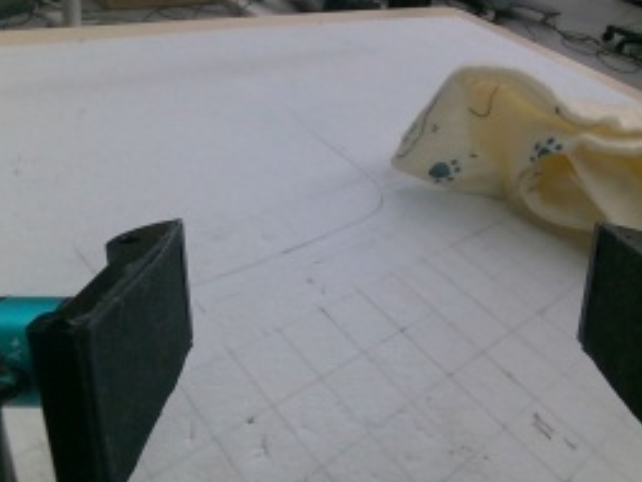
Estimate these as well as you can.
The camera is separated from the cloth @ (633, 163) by 25 centimeters.
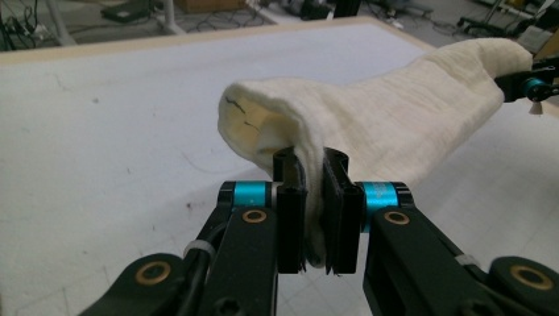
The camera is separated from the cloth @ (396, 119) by 17 centimeters.
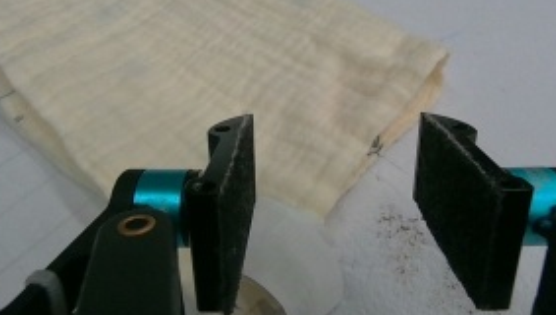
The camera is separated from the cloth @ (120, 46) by 20 centimeters.
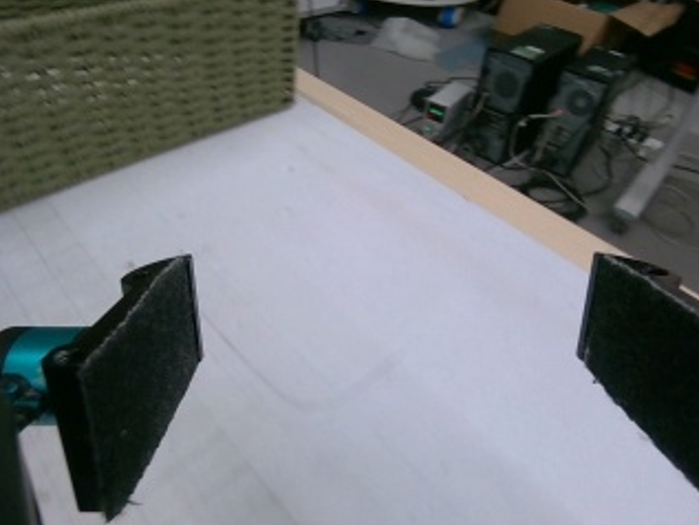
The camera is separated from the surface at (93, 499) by 6 centimeters.
